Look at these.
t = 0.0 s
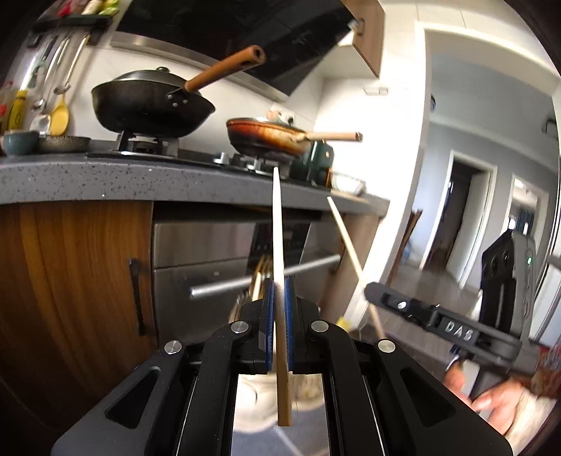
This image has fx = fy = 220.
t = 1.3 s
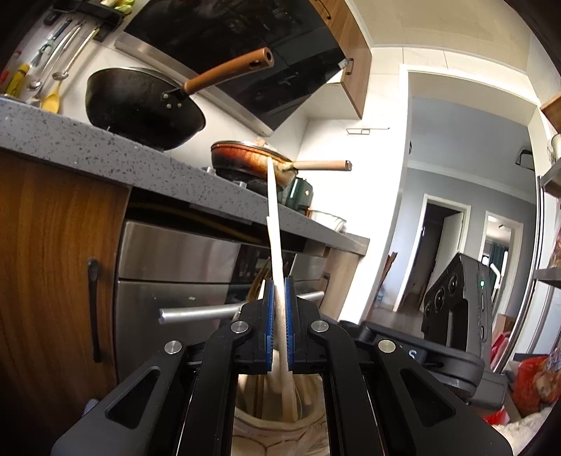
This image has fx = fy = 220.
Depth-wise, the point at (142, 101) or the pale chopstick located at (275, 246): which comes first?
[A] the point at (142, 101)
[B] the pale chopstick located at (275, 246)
B
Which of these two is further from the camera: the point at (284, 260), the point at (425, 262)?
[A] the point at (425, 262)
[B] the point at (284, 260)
A
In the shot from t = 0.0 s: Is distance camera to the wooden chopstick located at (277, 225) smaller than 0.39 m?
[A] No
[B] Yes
B
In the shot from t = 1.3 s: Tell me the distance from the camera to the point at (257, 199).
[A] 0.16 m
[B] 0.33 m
B
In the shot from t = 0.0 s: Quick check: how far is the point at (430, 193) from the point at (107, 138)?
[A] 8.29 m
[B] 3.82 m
B
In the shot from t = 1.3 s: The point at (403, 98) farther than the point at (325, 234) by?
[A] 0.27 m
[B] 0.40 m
B
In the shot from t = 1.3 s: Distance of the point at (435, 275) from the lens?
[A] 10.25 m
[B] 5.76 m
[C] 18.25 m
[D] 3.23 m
D
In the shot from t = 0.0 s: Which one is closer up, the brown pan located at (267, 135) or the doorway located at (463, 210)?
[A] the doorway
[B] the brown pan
B
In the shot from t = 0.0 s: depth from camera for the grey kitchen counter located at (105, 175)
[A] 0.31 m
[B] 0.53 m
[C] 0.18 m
C
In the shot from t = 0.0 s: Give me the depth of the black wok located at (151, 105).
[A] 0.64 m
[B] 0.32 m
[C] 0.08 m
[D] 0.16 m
B
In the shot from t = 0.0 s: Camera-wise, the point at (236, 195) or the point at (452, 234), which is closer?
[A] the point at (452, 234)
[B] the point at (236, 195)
B
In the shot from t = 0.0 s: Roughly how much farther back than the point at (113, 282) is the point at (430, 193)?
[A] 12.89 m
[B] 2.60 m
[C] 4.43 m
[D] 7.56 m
B
